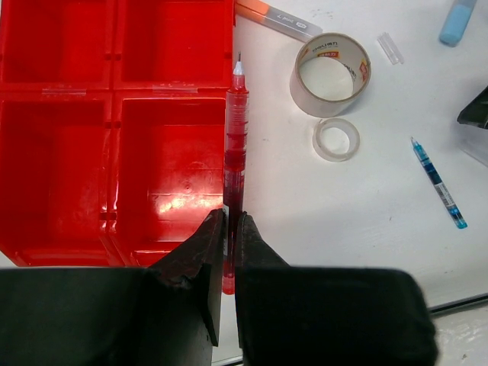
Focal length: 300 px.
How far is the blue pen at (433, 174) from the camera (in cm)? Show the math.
Real size ≈ 12.3 cm
Endpoints: (412, 137), (463, 228)
Size in pixels = √((463 − 412)² + (228 − 137)²) = 104 px
Distance = focal length × real size ÷ size in pixels = 300 × 12.3 ÷ 104 = 35.5 cm
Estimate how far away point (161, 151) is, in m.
0.362
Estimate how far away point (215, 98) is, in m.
0.294
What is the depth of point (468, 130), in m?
0.366
